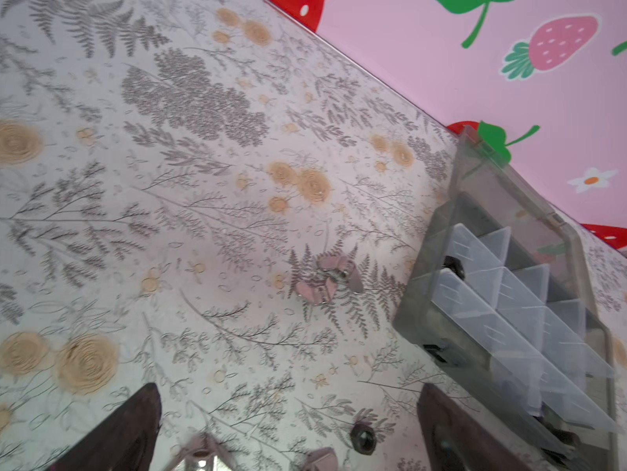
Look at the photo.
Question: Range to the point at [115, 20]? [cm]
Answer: 28.1 cm

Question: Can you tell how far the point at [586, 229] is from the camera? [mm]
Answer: 655 mm

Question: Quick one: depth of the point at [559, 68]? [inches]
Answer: 16.7 in

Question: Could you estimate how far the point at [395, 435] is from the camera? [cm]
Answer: 26.7 cm

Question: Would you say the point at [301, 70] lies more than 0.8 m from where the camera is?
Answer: no

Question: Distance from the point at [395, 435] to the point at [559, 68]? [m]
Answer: 0.518 m

